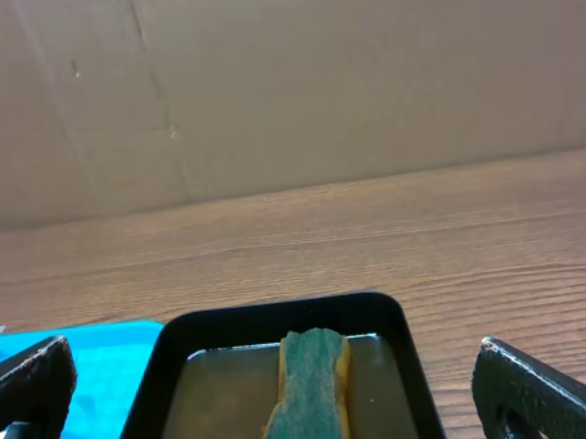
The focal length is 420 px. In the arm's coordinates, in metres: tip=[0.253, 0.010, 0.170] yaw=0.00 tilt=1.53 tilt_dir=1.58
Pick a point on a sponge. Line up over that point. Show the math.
Sponge: at (312, 367)
Where the gripper would land: below the picture
Error right in the picture: about 0.001 m
Error up in the picture: about 0.137 m
Picture right, in the arm's axes = (cos(yaw), sin(yaw)) = (cos(0.00), sin(0.00)) = (1.000, 0.000)
Picture up, in the arm's axes = (-sin(yaw), cos(yaw)) = (0.000, 1.000)
Move = error right * picture right + error up * picture up = 0.001 * (1.000, 0.000) + 0.137 * (0.000, 1.000) = (0.001, 0.137) m
New position = tip + move = (0.253, 0.010) + (0.001, 0.137) = (0.254, 0.147) m
Length of the move = sqrt(0.001^2 + 0.137^2) = 0.137 m
Lined up before the move (within 0.02 m)? 0.137 >= 0.02, so no
